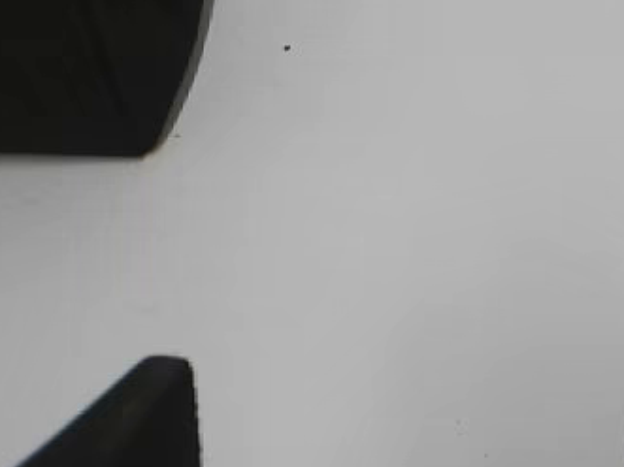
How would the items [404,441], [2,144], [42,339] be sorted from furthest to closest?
1. [2,144]
2. [42,339]
3. [404,441]

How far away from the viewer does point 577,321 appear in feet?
1.182

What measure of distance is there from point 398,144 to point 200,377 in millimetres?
138

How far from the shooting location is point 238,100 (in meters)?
0.448

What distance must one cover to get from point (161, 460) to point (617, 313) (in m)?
0.289

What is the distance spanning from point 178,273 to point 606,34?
0.772 feet

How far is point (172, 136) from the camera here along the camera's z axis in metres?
0.440

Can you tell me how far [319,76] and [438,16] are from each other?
7.0 cm

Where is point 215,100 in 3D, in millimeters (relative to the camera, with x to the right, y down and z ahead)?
(-45, -63, 449)

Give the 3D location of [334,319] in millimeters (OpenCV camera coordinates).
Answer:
(9, 35, 376)

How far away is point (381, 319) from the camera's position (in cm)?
37.3

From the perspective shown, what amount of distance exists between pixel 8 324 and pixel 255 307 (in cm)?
9.9

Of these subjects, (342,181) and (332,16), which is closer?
(342,181)

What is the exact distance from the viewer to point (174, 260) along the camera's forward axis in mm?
402

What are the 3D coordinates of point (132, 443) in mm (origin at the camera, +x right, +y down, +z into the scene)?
(-18, 21, 98)

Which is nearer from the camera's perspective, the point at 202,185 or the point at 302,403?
the point at 302,403

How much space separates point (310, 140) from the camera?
429 millimetres

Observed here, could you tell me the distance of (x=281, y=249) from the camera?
398mm

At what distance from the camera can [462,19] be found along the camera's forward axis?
46.0 cm

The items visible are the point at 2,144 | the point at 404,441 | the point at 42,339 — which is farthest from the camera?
the point at 2,144

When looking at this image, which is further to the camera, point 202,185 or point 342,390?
point 202,185

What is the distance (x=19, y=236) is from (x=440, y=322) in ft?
0.609

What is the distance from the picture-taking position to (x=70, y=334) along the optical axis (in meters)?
0.389
